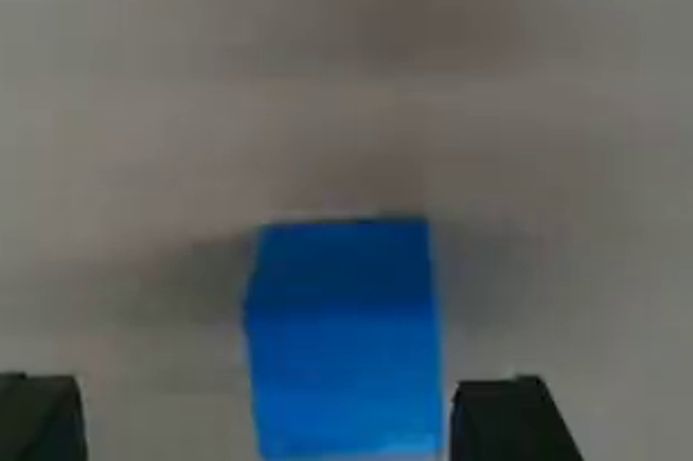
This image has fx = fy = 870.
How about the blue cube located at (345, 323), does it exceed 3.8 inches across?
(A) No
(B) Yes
A
